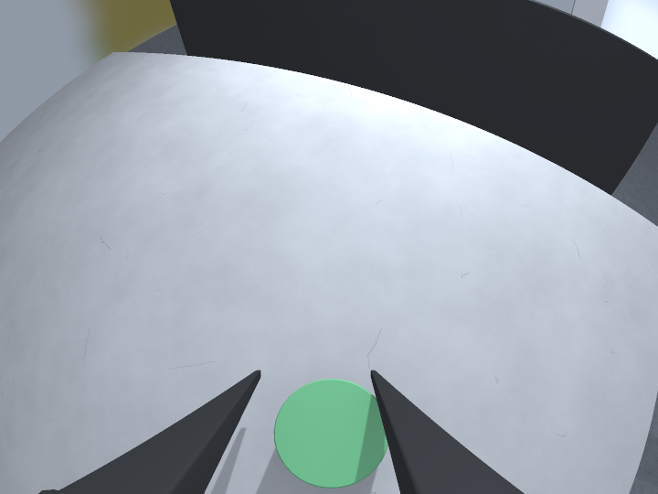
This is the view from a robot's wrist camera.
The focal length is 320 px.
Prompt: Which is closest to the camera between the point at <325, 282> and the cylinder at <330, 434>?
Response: cylinder at <330, 434>

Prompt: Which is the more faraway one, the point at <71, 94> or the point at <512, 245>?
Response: point at <71, 94>

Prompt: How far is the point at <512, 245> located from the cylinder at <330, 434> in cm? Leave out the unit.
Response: 17.5

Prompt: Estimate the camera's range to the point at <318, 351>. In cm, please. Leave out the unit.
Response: 17.9

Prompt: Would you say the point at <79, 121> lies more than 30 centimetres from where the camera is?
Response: Yes

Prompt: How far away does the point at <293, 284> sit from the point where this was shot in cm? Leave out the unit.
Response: 20.5

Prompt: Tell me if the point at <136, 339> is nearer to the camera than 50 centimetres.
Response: Yes

